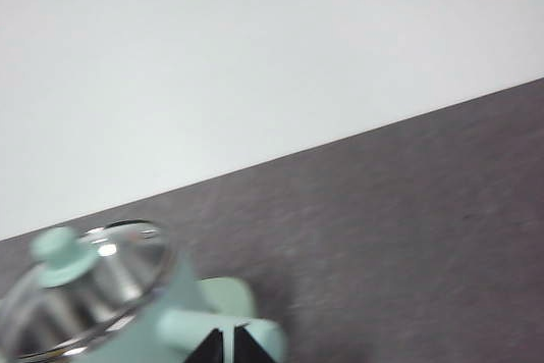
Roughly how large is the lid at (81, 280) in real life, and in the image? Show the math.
Actual size ≈ 14.5 cm
Edges: (0, 349), (151, 223)
Size in pixels = √((151 - 0)² + (349 - 223)²) = 197 px
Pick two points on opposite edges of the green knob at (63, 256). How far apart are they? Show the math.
Actual size ≈ 4.0 cm
Edges: (51, 229), (73, 278)
Size in pixels = √((73 - 51)² + (278 - 229)²) = 54 px
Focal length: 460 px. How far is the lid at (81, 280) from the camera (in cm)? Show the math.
Depth = focal length · actual size / size in pixels = 460 · 14.5 / 197 = 33.9 cm
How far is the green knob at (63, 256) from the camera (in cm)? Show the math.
Depth = focal length · actual size / size in pixels = 460 · 4.0 / 54 = 34.1 cm
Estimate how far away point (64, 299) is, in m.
0.36
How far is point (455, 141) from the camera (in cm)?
59.0
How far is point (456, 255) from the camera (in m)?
0.42
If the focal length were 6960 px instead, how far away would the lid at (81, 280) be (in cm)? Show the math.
Depth = focal length · actual size / size in pixels = 6960 · 14.5 / 197 = 512.3 cm
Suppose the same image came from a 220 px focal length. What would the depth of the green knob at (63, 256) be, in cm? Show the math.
Depth = focal length · actual size / size in pixels = 220 · 4.0 / 54 = 16.3 cm
